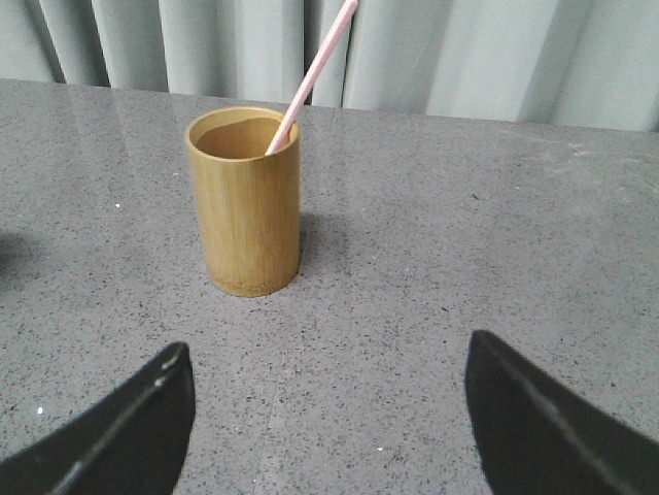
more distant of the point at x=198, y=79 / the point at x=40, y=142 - The point at x=198, y=79
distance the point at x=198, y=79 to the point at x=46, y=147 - 21.8 cm
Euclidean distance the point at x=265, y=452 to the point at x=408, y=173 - 35.4 cm
